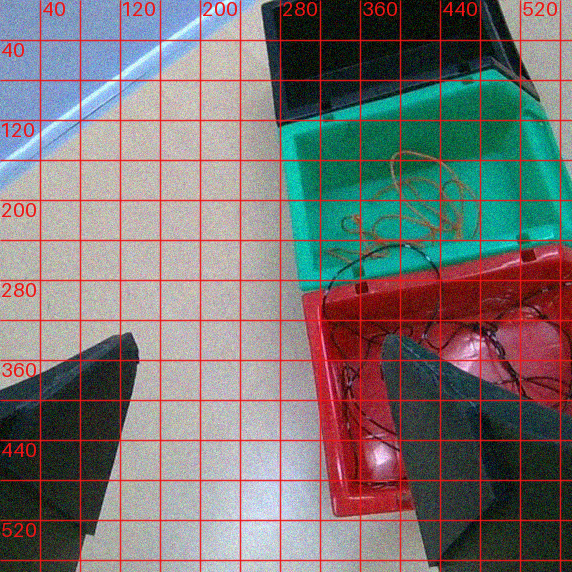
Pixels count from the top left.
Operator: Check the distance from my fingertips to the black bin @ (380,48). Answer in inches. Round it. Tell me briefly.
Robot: Estimated at 13 in.
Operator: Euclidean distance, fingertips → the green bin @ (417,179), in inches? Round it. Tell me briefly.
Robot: 10 in away.
